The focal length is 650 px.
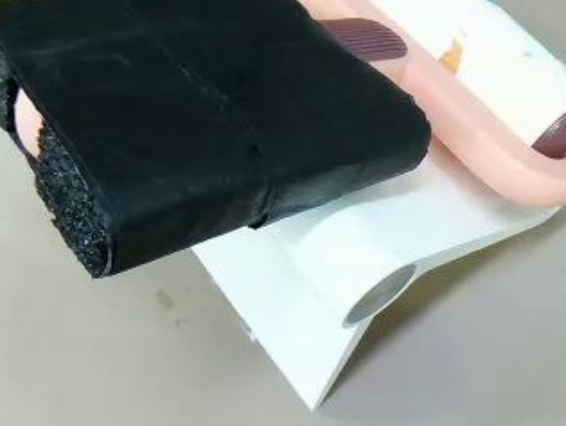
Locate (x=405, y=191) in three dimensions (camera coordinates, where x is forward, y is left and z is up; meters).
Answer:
(0.167, -0.031, 0.006)

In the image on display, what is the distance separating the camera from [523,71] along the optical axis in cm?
18.5

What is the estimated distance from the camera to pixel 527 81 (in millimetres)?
184

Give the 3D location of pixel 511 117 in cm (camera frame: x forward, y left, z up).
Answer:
(18.4, -6.7, 3.0)

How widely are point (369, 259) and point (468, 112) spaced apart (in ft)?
0.173

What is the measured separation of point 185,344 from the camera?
26.6cm

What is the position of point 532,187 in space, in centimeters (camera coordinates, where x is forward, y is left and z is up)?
(16.4, -6.6, 0.8)

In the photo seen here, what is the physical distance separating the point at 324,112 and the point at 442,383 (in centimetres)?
13.2

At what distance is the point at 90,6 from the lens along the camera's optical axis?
0.138 metres

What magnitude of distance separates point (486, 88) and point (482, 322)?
0.089 m

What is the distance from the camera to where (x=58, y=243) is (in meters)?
0.302

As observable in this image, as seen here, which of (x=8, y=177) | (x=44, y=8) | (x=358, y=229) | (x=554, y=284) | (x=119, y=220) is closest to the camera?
(x=119, y=220)

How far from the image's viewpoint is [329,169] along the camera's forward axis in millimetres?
133

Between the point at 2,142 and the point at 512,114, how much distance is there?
0.266 meters

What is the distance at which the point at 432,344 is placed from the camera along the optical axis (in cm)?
23.2

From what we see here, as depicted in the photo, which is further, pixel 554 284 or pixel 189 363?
pixel 189 363

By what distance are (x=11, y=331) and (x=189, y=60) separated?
8.60 inches

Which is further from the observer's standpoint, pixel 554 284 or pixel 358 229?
pixel 554 284

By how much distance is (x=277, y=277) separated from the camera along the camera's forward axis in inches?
8.46

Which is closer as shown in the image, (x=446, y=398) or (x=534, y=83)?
(x=534, y=83)

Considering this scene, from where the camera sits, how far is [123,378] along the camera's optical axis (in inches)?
10.71

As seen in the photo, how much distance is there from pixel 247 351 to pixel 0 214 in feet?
0.518

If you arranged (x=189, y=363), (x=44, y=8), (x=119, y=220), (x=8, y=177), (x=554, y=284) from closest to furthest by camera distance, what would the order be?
(x=119, y=220)
(x=44, y=8)
(x=554, y=284)
(x=189, y=363)
(x=8, y=177)
